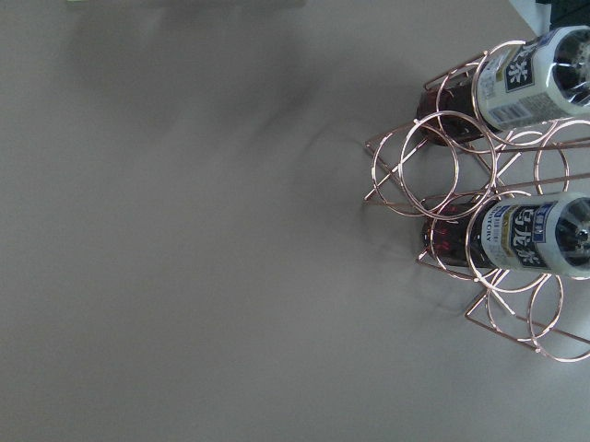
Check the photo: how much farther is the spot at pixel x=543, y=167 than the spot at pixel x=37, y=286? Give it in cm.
10.4
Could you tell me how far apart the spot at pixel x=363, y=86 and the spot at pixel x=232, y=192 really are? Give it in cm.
17.5
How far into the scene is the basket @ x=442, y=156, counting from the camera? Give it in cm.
46.2
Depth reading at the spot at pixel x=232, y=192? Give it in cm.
41.6
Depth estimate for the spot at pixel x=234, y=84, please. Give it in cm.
41.7
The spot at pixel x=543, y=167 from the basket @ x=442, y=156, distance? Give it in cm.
12.5
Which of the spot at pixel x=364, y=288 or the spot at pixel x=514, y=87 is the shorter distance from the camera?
spot at pixel x=514, y=87
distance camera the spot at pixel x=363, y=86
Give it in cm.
44.3
